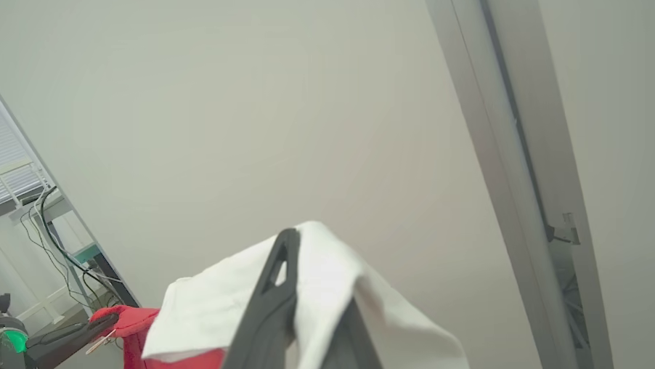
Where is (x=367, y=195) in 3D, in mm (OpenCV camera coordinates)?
(43, 12, 406)

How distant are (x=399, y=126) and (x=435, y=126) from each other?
3.4cm

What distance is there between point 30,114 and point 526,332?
97.9 centimetres

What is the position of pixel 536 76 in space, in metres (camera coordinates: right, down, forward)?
(0.151, -0.079, 0.270)

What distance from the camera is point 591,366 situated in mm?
370

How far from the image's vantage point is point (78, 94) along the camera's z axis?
1.969ft

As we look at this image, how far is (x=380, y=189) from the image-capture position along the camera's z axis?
0.39 meters

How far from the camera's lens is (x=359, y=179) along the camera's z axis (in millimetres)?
402

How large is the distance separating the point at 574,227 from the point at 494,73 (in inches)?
5.66

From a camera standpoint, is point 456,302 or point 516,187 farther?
point 456,302

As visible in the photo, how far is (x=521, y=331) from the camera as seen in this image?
39.1cm

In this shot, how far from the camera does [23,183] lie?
1798mm

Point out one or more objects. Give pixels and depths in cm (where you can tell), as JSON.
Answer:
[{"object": "grey upright post", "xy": [507, 134], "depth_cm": 30.1}, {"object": "garment", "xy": [393, 351]}]

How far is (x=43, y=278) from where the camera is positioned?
73.91 inches

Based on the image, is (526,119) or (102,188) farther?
(102,188)

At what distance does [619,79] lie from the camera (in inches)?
9.68

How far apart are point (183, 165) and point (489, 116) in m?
0.44

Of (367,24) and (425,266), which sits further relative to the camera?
(425,266)
